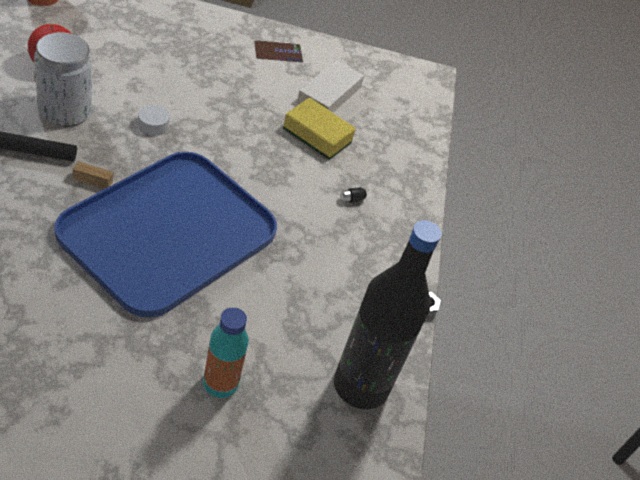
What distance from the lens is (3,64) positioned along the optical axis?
1388 mm

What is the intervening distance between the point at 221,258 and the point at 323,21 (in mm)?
1893

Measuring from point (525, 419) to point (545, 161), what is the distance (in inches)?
37.64

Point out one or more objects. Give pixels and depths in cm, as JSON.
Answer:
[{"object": "bottle", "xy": [387, 324], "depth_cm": 95.8}, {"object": "tray", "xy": [165, 232], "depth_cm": 121.6}]

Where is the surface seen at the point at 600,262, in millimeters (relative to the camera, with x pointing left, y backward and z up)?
(-789, -2406, -63)

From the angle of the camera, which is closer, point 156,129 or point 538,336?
point 156,129

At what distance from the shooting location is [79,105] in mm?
1300

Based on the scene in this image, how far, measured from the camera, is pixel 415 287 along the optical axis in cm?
93.6

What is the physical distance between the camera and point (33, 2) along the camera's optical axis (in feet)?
4.933

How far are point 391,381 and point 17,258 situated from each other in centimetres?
52.1

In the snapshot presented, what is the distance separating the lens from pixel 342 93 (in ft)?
4.804

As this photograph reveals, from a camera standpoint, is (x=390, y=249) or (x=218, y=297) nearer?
(x=218, y=297)

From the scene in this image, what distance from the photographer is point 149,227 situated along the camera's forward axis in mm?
1217

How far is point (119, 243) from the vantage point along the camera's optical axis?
46.73 inches

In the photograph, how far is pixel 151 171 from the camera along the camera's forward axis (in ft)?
4.227

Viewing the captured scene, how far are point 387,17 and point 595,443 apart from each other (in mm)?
1672

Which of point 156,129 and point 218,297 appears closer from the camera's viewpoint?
point 218,297

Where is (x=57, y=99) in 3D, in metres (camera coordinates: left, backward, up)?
(0.392, -1.277, 0.210)
